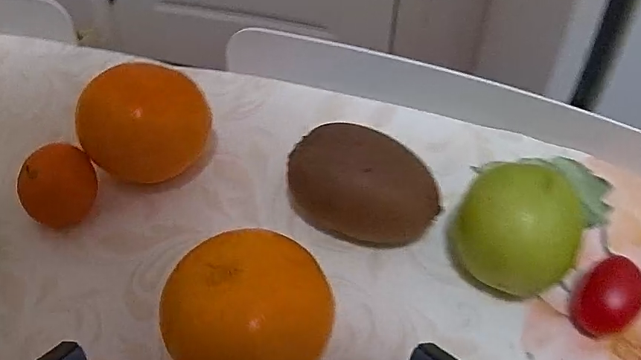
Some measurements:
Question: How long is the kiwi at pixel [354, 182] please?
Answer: It measures roughly 6 centimetres.

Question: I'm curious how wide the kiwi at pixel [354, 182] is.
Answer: I'd estimate 5 centimetres.

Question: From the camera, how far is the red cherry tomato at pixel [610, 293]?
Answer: Looks like 18 centimetres.

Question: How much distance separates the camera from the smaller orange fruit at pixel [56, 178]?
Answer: 23 centimetres from the camera.

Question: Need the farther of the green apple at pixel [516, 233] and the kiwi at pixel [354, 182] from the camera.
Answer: The kiwi, by depth.

